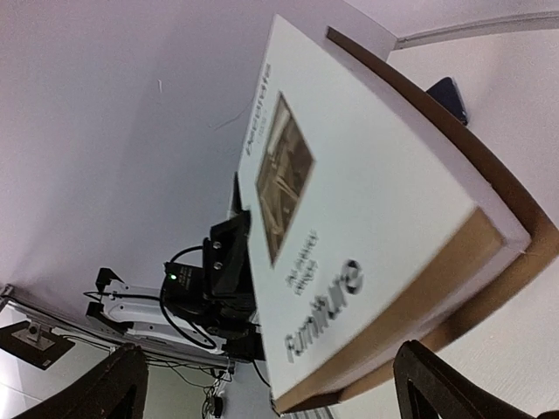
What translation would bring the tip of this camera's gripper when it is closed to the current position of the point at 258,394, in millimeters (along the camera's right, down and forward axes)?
(-40, 415, 568)

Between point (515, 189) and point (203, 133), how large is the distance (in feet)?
2.060

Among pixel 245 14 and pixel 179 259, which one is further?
pixel 179 259

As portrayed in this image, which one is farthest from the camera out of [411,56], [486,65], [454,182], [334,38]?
[411,56]

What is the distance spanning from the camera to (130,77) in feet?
1.806

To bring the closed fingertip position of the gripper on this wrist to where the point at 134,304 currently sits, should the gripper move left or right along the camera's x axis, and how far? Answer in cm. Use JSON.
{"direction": "left", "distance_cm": 21.8}

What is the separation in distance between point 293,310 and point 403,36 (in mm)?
749

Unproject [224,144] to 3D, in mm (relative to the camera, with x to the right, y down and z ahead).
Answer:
(-107, -146, 653)

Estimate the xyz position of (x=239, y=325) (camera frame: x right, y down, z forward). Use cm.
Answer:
(-4.5, 15.5, 38.6)

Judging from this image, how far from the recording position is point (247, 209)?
0.236m

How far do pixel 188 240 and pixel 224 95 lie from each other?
34.9cm

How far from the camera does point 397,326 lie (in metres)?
0.068

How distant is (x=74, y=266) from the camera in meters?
0.651

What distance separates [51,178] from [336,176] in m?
0.714

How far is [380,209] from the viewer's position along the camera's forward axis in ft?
0.257

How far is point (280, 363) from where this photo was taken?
14.1 centimetres

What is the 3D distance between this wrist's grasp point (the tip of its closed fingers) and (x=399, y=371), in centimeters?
4.6

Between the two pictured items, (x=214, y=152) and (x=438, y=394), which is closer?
(x=438, y=394)

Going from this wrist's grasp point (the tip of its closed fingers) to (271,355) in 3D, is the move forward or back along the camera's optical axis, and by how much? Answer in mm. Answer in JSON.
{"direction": "forward", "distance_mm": 62}

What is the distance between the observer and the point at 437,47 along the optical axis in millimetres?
477

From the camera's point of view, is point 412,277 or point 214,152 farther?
point 214,152

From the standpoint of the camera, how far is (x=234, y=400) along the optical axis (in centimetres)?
76.5

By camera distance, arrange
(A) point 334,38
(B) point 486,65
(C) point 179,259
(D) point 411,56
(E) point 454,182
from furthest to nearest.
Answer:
(C) point 179,259 > (D) point 411,56 > (B) point 486,65 > (A) point 334,38 > (E) point 454,182

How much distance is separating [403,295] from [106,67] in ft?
2.245

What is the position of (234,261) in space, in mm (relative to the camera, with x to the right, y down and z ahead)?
(-32, 43, 248)

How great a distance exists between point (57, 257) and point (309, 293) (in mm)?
771

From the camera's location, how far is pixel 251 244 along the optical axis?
0.726 ft
